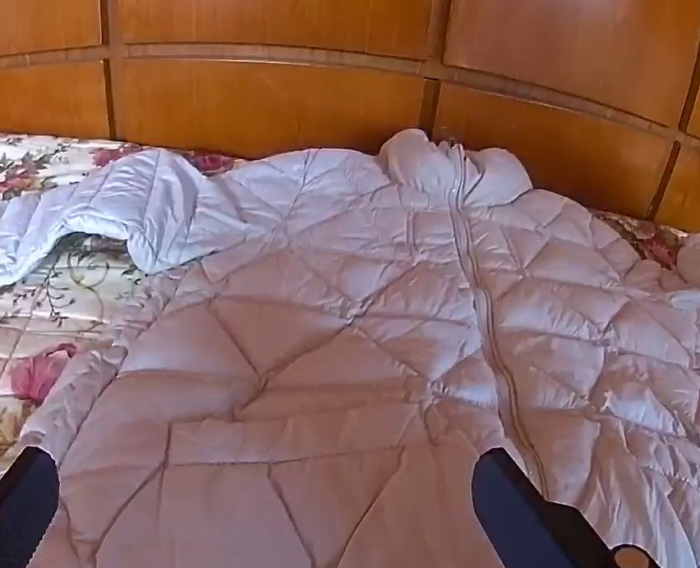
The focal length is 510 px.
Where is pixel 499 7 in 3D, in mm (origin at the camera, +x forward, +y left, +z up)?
(525, -189, 326)

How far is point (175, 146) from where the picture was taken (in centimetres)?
60.7

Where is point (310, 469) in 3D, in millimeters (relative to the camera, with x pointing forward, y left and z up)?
(226, 17, -86)

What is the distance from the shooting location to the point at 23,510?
75 millimetres

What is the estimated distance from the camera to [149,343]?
0.291 meters

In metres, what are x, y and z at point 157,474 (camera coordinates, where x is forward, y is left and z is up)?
(0.210, 0.087, -0.088)

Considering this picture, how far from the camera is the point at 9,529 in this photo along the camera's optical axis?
0.068 metres

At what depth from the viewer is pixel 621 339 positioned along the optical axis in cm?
36.6

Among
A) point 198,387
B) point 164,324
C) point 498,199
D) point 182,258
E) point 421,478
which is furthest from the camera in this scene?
point 498,199

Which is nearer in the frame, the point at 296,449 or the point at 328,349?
the point at 296,449

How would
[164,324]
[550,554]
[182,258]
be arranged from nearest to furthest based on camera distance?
[550,554], [164,324], [182,258]

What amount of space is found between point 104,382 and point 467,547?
210 millimetres

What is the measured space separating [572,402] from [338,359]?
152 mm

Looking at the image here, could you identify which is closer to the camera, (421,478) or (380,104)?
(421,478)

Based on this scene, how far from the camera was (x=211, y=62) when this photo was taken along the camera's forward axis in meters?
0.550

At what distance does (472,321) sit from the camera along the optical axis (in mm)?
360

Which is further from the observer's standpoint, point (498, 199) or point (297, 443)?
point (498, 199)

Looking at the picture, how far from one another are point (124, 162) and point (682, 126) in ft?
2.423

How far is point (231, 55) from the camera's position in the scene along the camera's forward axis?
0.548 meters

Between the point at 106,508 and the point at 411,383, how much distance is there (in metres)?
0.179

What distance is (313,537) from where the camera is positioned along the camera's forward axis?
7.73 inches

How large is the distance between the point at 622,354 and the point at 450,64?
390 mm

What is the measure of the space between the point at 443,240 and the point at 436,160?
0.100 metres
